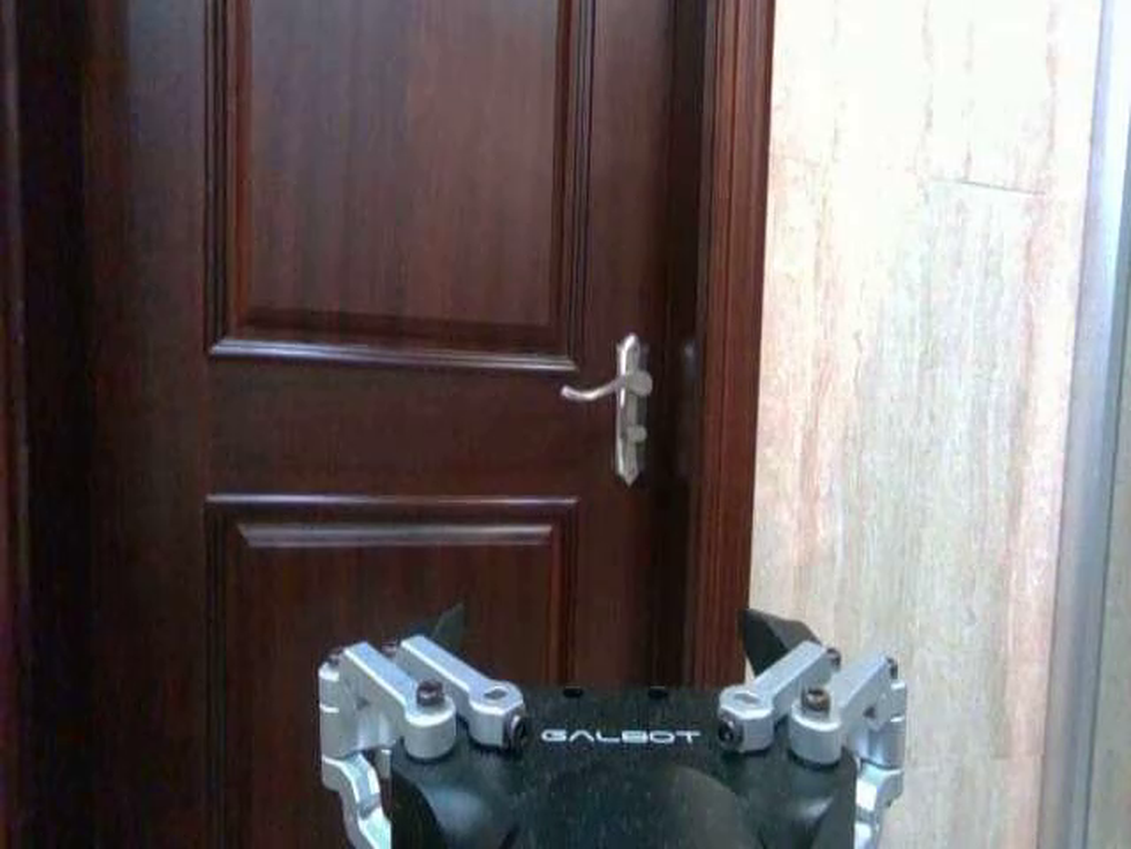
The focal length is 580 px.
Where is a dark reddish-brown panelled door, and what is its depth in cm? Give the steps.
Position in the image: (396, 354)
Edge pixels: (94, 423), (612, 423)
Span in pixels = 612 − 94 = 518 px
Actual span ≈ 60.3 cm
Depth = focal length × actual span ÷ span in pixels = 580 × 60.3 ÷ 518 = 67.5 cm
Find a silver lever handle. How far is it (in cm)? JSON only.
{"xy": [624, 397], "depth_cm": 75.8}
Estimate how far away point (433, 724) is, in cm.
12.9
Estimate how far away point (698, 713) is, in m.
0.14
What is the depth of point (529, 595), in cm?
76.2
